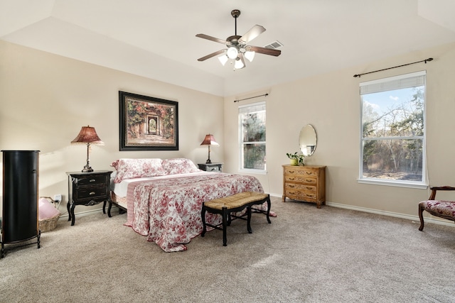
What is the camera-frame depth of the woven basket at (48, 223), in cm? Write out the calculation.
Edge pixels: (38, 224), (59, 217)
True size across the line of sight ≈ 30.7 cm
Size in pixels = √((59 − 38)² + (224 − 217)²) = 22 px
Focal length ≈ 220 px
Depth = focal length × true size ÷ size in pixels = 220 × 30.7 ÷ 22 = 307.0 cm
